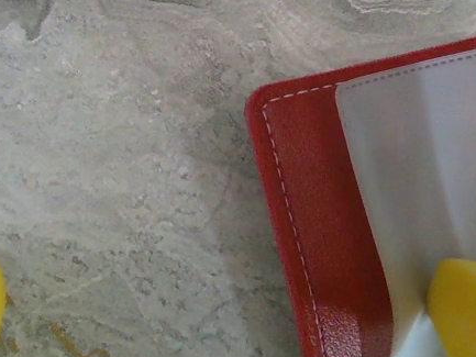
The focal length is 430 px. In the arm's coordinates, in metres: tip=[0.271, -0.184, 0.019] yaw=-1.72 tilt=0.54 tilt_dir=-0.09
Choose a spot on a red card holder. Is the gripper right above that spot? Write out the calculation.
Red card holder: pixel (339, 291)
Spot straight below the gripper: (217, 276)
Offset right in the picture: about 0.026 m
Offset up in the picture: about -0.001 m
Picture right, in the arm's axes = (cos(yaw), sin(yaw)) = (cos(-1.72), sin(-1.72)) = (-0.149, -0.989)
Picture up, in the arm's axes = (-sin(yaw), cos(yaw)) = (0.989, -0.149)
Move = offset right * picture right + offset up * picture up = 0.026 * (-0.149, -0.989) + (-0.001) * (0.989, -0.149) = (-0.005, -0.026) m
Target = tip + move = (0.271, -0.184) + (-0.005, -0.026) = (0.266, -0.210) m
Distance to move = sqrt((-0.005)^2 + (-0.026)^2) = 0.026 m
Lined up (within 0.02 m)? 0.026 >= 0.02, so no
